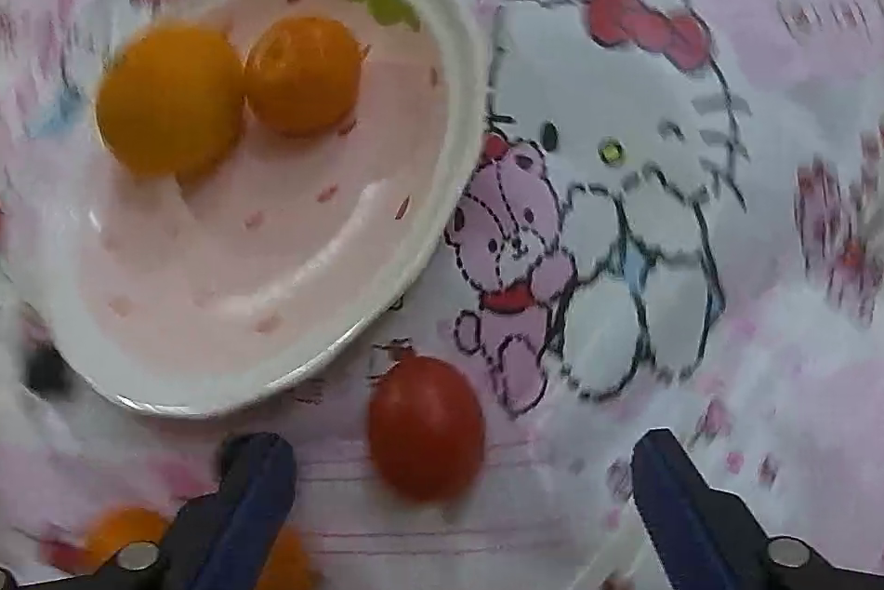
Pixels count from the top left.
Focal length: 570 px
Q: Any idea how wide the red tomato at [427, 426] is, in mm? Roughly is fine. Tell me briefly.
A: About 30mm across.
Q: Which one is more in the foreground, the Hello Kitty sheet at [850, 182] or the pink strawberry plate? Tell me briefly.
A: It's the Hello Kitty sheet.
